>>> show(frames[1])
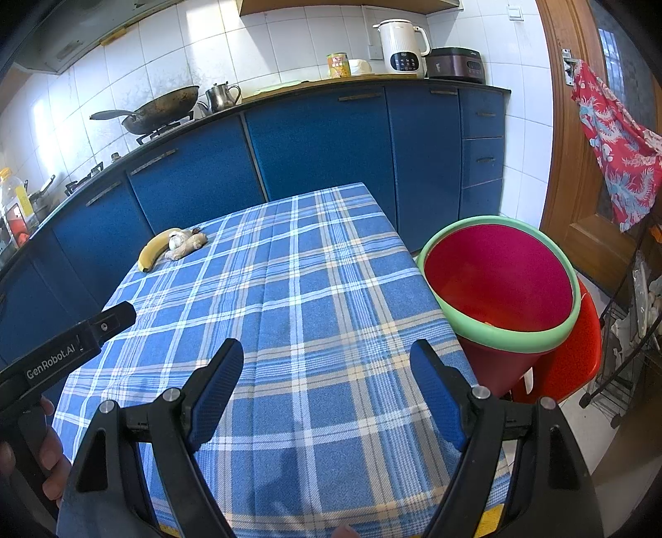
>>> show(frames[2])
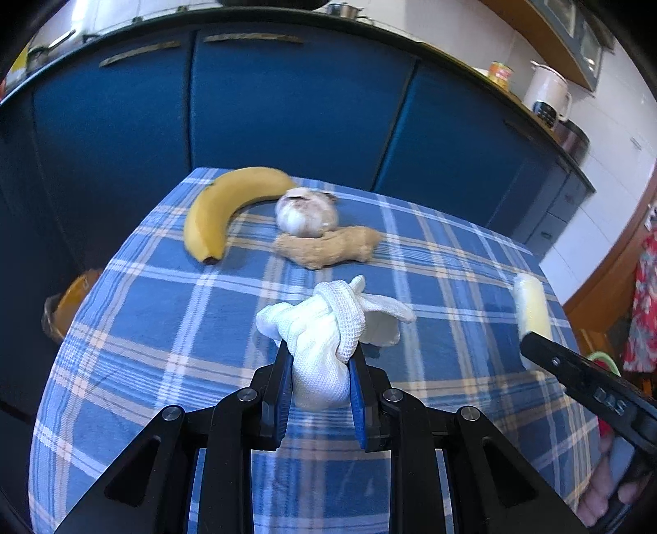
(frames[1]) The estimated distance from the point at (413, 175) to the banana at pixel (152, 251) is 0.893 m.
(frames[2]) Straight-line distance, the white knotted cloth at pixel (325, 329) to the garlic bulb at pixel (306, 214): 0.127 m.
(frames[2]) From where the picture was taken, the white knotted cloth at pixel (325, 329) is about 0.102 m away.
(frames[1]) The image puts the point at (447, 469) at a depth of 0.118 m.
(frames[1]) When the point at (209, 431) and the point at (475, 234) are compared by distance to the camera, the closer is the point at (209, 431).
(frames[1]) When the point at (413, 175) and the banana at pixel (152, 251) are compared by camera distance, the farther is the point at (413, 175).
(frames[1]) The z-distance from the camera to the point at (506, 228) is 0.336 m.
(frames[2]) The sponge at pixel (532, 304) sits 0.149 m from the camera.
